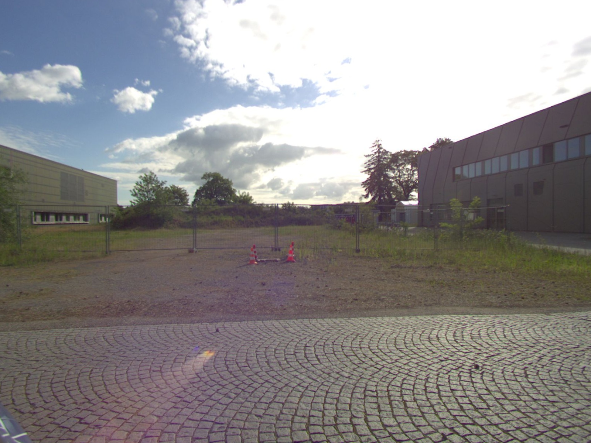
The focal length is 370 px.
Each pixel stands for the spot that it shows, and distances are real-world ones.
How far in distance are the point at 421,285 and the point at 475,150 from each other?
120ft

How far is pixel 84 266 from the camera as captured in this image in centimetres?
1166

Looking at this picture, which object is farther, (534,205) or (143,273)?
(534,205)

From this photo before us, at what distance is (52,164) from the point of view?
54597 millimetres

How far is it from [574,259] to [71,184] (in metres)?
67.9

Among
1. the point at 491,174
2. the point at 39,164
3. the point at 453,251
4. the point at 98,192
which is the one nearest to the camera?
the point at 453,251

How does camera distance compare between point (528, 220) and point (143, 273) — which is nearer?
point (143, 273)

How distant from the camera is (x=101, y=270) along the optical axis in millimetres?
10536

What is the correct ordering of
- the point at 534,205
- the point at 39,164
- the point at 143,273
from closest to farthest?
the point at 143,273 → the point at 534,205 → the point at 39,164

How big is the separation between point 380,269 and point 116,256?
10385 mm

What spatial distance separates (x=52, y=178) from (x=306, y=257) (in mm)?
56396

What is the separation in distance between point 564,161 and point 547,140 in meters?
2.62

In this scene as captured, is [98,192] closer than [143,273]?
No

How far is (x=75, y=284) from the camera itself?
27.1 feet

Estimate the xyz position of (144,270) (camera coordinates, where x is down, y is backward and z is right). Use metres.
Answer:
(1.39, -10.58, -4.41)

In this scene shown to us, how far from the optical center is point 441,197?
46976 millimetres

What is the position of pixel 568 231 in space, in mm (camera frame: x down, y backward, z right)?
(759, -28855, 20726)

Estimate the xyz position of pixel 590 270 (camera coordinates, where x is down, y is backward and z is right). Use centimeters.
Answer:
(129, -1039, 805)

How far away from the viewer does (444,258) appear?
43.9ft

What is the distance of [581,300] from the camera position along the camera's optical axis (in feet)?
22.2

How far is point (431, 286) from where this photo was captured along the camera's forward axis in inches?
320

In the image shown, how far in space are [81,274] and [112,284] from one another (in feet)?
7.40

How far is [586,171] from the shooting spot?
2740cm
